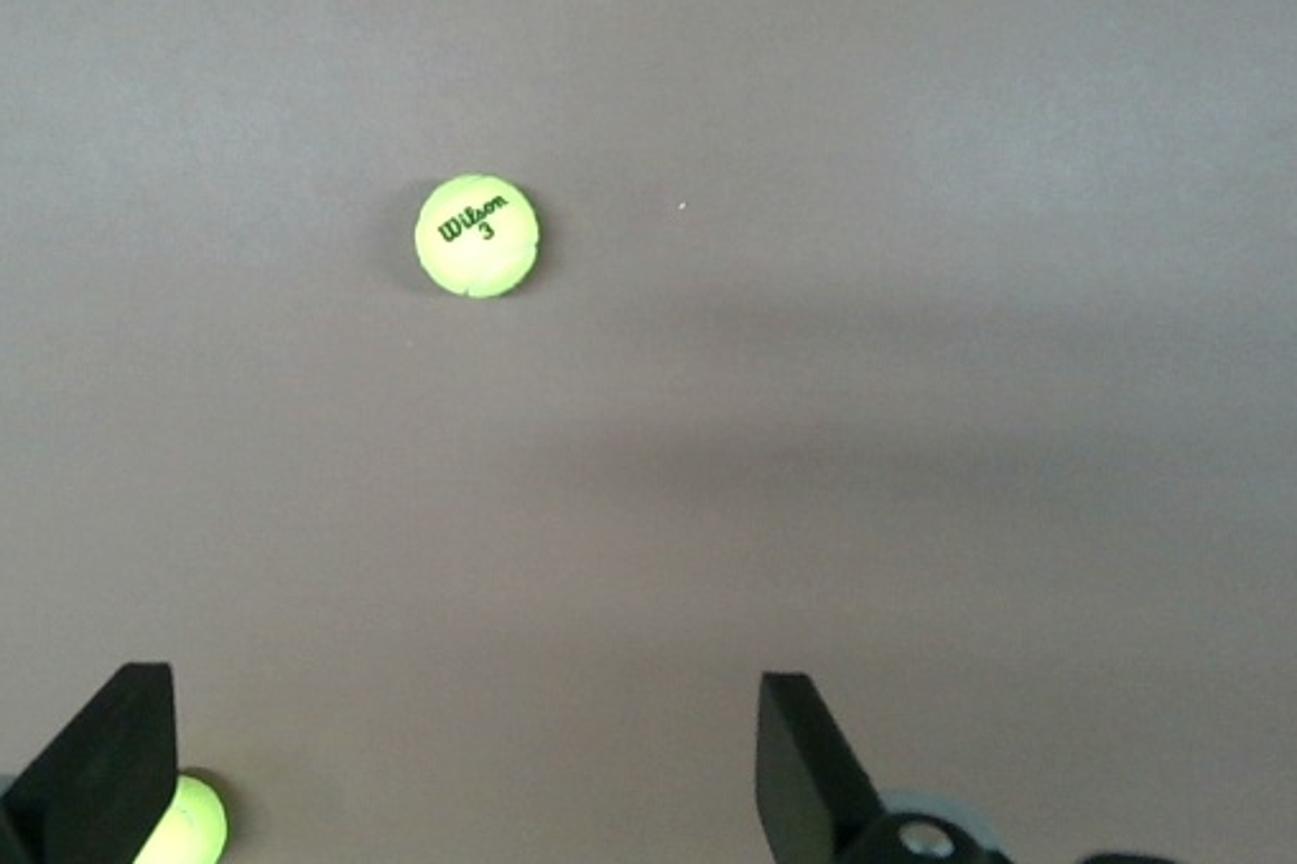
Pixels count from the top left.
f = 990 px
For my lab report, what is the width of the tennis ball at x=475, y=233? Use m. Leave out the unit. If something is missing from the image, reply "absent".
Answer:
0.067
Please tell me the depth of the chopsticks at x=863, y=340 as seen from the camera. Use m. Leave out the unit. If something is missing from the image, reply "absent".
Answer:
absent
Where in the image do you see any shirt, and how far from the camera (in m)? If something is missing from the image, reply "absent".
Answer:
absent
